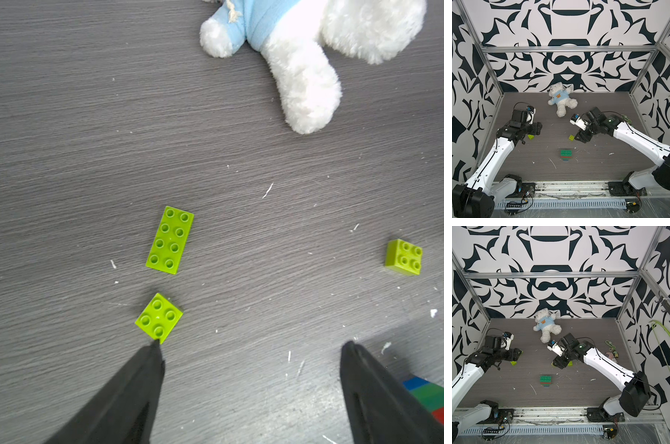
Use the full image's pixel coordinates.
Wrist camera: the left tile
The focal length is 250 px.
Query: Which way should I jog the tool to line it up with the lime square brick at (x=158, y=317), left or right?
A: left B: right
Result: A
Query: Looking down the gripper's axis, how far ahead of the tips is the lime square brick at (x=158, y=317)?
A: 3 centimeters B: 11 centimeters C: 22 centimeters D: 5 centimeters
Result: B
